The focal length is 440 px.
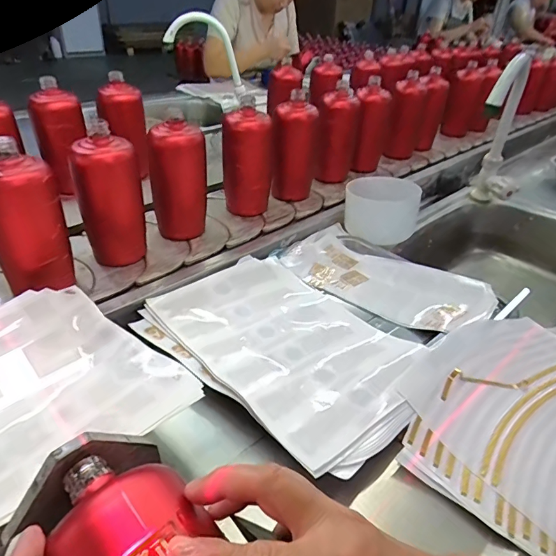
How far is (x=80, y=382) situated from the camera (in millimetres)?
394

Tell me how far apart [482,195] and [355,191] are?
1.349 feet

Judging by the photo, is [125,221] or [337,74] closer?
[125,221]

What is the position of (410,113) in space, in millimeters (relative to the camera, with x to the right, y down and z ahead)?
(335, -417, 1102)

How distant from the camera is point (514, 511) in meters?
0.354

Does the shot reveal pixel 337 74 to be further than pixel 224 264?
Yes

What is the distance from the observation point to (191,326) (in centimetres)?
51.2

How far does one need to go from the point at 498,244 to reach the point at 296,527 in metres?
0.998

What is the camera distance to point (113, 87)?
794mm

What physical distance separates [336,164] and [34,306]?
67.4 cm

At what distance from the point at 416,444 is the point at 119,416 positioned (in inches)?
10.38

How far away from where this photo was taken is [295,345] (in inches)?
20.11

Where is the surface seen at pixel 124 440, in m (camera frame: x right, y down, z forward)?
(-0.101, 0.108, 0.288)

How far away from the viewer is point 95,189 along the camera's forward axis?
56.2 cm

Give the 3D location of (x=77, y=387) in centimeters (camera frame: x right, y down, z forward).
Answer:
(-17.9, 9.8, 38.9)

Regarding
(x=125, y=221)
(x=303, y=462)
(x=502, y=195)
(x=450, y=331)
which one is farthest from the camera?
(x=502, y=195)

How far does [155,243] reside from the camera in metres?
0.682

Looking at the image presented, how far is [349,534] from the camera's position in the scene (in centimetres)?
20.9

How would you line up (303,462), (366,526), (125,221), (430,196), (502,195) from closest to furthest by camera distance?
(366,526) → (303,462) → (125,221) → (502,195) → (430,196)

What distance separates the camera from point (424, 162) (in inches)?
43.44

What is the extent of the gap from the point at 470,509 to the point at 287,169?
24.57 inches

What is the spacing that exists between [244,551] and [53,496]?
0.126m
